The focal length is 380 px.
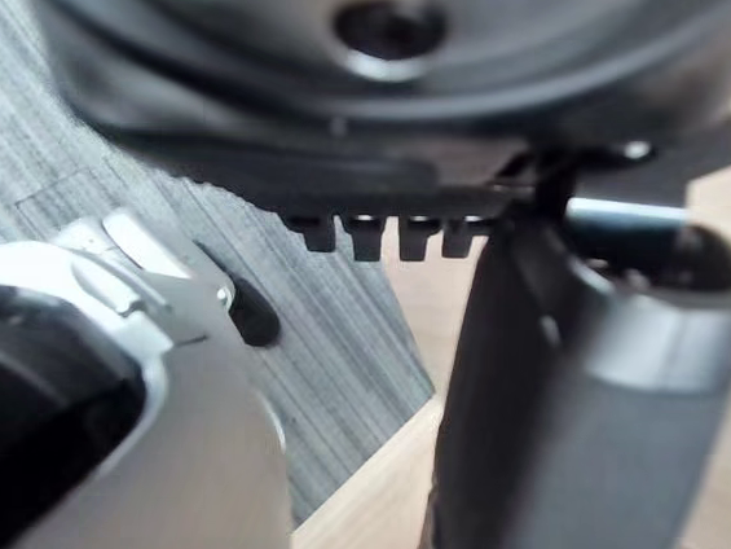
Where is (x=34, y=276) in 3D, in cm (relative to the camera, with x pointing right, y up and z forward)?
(-7.9, -0.1, 9.6)

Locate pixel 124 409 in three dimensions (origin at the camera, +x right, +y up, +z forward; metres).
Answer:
(-0.053, -0.030, 0.086)

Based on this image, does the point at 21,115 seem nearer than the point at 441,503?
No

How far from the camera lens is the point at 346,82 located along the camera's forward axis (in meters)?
0.04

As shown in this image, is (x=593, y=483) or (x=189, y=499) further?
(x=189, y=499)

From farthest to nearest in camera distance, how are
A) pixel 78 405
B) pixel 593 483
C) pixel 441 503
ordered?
1. pixel 78 405
2. pixel 441 503
3. pixel 593 483

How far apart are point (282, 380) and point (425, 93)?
0.60 meters

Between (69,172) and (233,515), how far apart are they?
57.8 centimetres

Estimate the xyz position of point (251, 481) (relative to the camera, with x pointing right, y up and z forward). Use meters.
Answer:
(-0.031, -0.056, 0.103)

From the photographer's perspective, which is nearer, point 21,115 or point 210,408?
point 210,408

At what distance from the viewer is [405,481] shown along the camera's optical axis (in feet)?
1.96

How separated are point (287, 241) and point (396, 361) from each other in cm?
27.1

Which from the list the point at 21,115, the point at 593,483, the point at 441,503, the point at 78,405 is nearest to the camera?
the point at 593,483

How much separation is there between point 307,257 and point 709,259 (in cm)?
57.9

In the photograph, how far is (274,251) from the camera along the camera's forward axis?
591mm

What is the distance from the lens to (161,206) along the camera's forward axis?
54.6 cm

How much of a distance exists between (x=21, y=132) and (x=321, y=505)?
66.5 cm

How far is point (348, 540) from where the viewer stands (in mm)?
568

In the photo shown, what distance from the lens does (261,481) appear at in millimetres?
107

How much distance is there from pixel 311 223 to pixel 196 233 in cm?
51.9

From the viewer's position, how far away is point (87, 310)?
0.301ft

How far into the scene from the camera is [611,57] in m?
0.04

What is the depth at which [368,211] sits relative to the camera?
0.08 m
